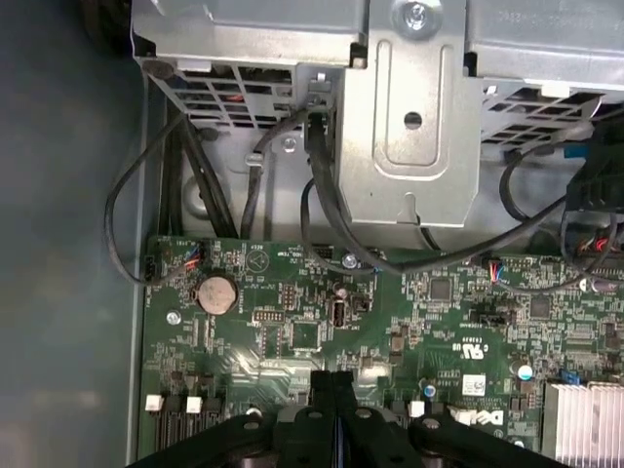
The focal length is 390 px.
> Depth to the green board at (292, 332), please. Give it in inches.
Approximately 8.4in.
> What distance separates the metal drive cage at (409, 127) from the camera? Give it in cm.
The camera is 13.3cm from the metal drive cage at (409, 127).
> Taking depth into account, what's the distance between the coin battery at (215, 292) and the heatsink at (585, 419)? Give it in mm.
Estimated: 212mm.
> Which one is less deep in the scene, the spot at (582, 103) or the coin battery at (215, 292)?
The spot at (582, 103) is closer to the camera.
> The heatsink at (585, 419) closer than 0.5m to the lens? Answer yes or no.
Yes
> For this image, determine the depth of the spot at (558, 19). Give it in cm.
Roughly 13.4cm.
